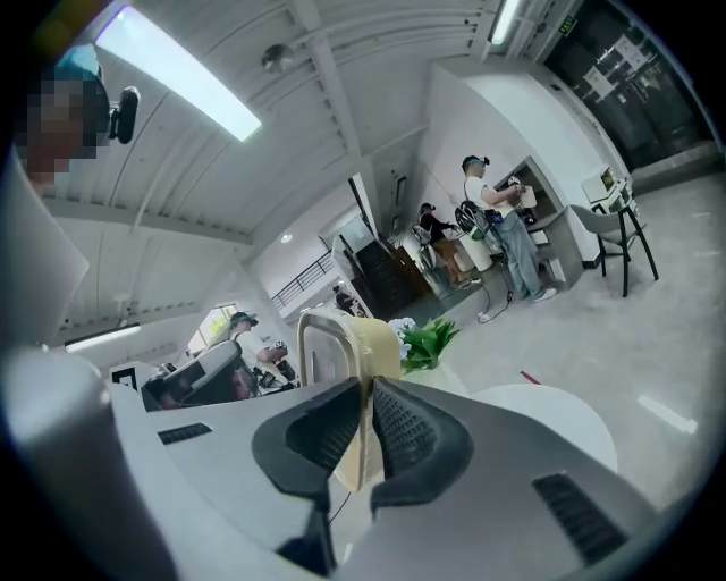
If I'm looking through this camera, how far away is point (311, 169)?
Maybe 2.002 metres.
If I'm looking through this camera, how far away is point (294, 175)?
Maybe 1.926 metres.
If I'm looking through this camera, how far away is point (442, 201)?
Maybe 3.202 metres.
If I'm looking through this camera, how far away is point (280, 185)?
Maybe 1.942 metres.
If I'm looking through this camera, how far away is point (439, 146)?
Maybe 2.139 metres.
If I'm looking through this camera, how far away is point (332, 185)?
Maybe 2.247 metres.
